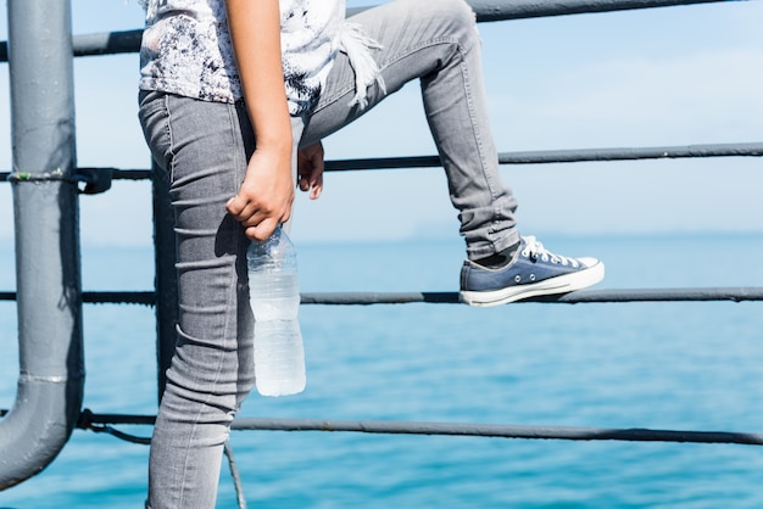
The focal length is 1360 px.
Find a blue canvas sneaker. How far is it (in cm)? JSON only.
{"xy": [527, 277], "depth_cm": 225.4}
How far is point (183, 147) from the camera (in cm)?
186.5
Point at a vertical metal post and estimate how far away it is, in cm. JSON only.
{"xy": [165, 275], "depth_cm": 244.8}
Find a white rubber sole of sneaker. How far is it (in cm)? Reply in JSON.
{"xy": [536, 287], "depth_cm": 226.5}
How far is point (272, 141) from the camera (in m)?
1.830
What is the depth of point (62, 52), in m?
2.399
